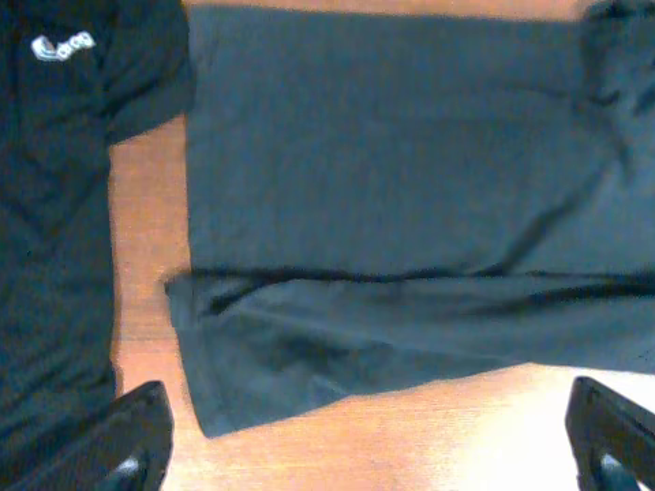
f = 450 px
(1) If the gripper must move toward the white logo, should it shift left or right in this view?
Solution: left
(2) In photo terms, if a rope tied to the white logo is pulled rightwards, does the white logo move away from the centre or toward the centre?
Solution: toward the centre
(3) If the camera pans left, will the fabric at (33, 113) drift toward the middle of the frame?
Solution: yes
